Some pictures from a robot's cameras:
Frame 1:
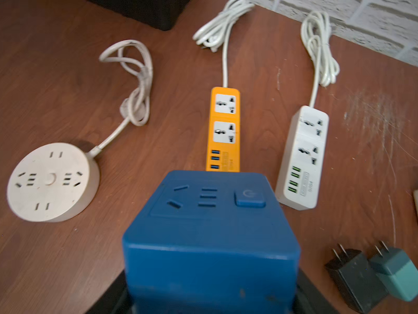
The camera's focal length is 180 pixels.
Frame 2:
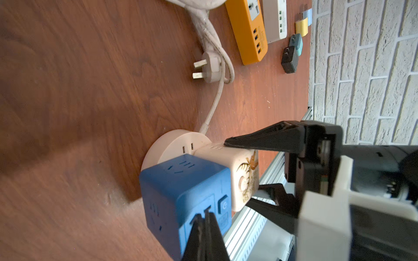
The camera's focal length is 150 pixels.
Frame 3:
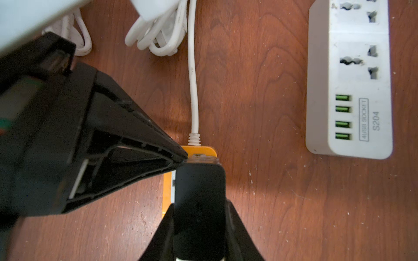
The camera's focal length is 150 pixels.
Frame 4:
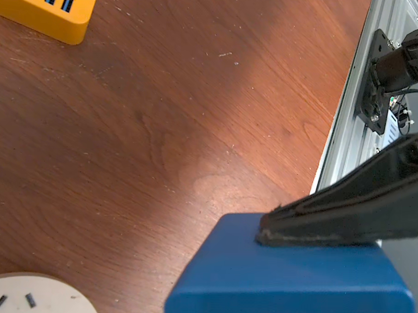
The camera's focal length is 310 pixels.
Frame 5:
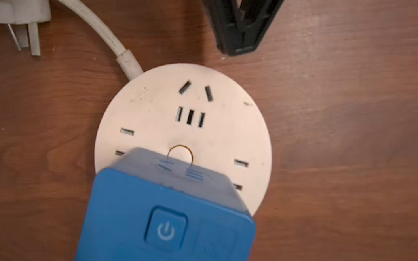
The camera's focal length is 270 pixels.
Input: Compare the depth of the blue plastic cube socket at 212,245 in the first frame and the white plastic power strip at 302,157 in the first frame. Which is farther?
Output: the white plastic power strip
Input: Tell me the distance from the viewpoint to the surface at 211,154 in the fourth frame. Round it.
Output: about 32 cm
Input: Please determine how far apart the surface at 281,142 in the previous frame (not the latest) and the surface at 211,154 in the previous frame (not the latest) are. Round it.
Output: about 9 cm
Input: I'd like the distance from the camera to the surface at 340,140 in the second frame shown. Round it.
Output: about 13 cm
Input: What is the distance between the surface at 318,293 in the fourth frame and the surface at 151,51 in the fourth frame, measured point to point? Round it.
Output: about 28 cm
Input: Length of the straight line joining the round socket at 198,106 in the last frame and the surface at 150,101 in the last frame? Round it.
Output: about 3 cm
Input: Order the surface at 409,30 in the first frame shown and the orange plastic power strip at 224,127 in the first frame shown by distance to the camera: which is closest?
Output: the orange plastic power strip at 224,127 in the first frame shown
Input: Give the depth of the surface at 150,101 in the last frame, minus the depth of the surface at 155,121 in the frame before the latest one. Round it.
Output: -13 cm
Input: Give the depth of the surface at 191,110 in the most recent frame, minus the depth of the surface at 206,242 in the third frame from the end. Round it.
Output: 9 cm
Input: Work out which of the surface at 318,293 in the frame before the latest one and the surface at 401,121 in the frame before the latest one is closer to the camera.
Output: the surface at 318,293 in the frame before the latest one
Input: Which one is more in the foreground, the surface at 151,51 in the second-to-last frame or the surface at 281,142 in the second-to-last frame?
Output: the surface at 151,51 in the second-to-last frame
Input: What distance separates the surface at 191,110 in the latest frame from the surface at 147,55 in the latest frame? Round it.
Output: about 5 cm
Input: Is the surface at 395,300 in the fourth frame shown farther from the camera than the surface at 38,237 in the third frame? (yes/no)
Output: no
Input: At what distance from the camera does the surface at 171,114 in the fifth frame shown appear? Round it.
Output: about 17 cm
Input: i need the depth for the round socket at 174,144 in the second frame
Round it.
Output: about 16 cm
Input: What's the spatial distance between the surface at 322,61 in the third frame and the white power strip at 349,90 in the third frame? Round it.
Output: about 3 cm
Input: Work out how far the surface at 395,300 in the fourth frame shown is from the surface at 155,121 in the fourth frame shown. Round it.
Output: about 26 cm
